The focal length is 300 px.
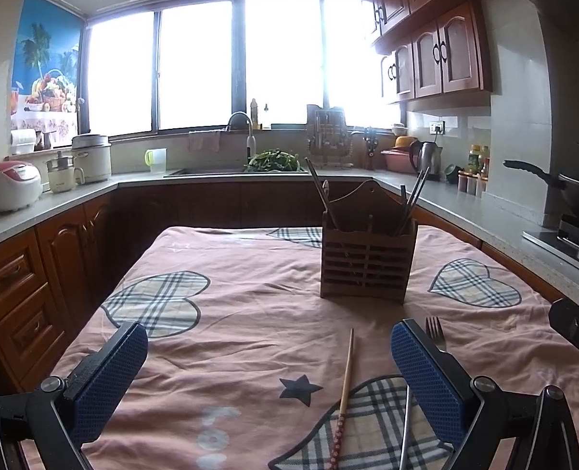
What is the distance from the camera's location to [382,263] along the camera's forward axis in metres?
0.442

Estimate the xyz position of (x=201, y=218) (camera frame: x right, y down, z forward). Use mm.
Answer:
(-473, -88, 1562)

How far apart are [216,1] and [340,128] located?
4.784 feet

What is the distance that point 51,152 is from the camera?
4.361ft

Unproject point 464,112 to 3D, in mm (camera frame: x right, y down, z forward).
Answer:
(1028, -703, 1405)

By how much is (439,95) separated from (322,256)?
130.0cm

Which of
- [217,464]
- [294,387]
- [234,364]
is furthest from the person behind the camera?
[234,364]

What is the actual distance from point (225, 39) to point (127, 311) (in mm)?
2252

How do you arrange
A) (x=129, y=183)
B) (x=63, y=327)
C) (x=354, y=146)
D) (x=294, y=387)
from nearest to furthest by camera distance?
(x=294, y=387) → (x=63, y=327) → (x=129, y=183) → (x=354, y=146)

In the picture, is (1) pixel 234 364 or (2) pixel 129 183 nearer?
(1) pixel 234 364

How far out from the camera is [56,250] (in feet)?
3.043

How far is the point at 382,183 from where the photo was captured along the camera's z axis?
1.403 m

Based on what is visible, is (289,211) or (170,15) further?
(170,15)

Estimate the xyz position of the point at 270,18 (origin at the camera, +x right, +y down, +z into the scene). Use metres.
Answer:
(-0.116, -1.707, 1.892)

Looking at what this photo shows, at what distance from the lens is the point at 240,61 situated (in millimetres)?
1971

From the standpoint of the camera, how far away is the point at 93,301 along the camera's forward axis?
1.198 meters

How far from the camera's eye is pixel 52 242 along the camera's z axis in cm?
89.9

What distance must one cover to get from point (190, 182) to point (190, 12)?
1580 mm

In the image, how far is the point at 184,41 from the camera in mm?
1886

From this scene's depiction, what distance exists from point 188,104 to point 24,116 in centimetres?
126.2

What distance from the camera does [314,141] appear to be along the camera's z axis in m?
1.831

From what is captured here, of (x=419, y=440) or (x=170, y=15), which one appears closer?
(x=419, y=440)

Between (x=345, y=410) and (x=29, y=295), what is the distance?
3.614ft
